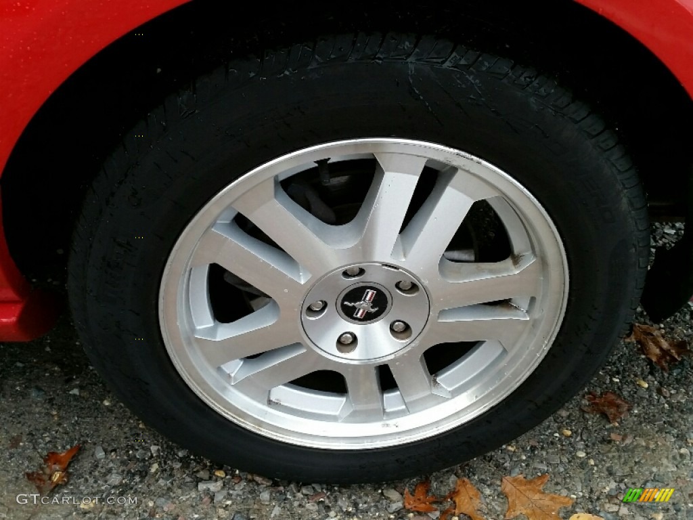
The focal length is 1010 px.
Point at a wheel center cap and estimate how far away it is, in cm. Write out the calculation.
Position in the image: (365, 312)
Edges: (302, 323), (427, 300)
Span in the image = sqrt((427 - 302)^2 + (323 - 300)^2) = 127 px
Real span: about 15.0 cm
Depth = focal length * real span / span in the image = 1010 * 15.0 / 127 = 119.3 cm
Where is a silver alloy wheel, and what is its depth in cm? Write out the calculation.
Position in the image: (344, 302)
Edges: (162, 327), (566, 271)
Span in the image = sqrt((566 - 162)^2 + (327 - 271)^2) = 408 px
Real span: about 48.1 cm
Depth = focal length * real span / span in the image = 1010 * 48.1 / 408 = 119.1 cm
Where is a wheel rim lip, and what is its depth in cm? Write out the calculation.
Position in the image: (327, 429)
Edges: (164, 343), (566, 282)
Span in the image = sqrt((566 - 164)^2 + (343 - 282)^2) = 407 px
Real span: about 48.8 cm
Depth = focal length * real span / span in the image = 1010 * 48.8 / 407 = 121.1 cm
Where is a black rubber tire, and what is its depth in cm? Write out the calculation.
Position in the image: (330, 113)
Edges: (73, 263), (638, 183)
Span in the image = sqrt((638 - 73)^2 + (263 - 183)^2) = 571 px
Real span: about 61.1 cm
Depth = focal length * real span / span in the image = 1010 * 61.1 / 571 = 108.1 cm
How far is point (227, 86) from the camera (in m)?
1.025
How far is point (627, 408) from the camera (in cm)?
144.0
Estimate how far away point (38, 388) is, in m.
1.459
